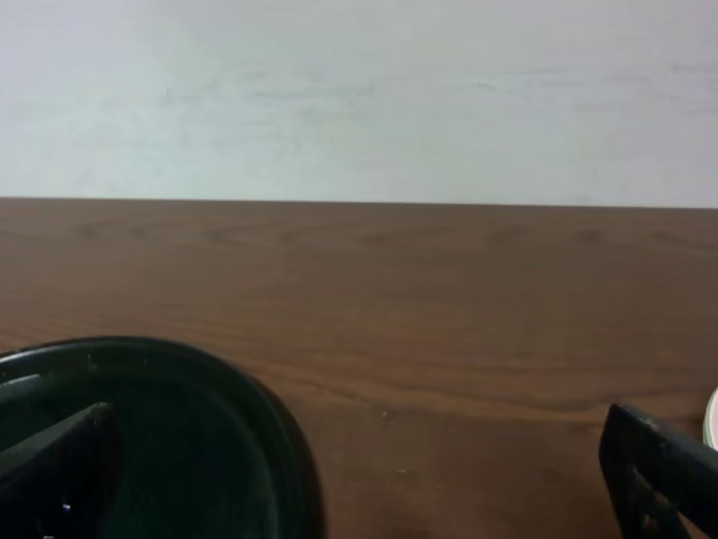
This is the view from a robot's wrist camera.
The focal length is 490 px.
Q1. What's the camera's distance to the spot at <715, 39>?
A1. Around 46.6 cm.

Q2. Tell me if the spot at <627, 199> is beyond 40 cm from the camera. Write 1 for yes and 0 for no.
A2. 1

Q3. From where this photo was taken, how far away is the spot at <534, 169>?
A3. 56.2 cm from the camera.

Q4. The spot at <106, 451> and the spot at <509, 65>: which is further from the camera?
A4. That would be the spot at <509, 65>.

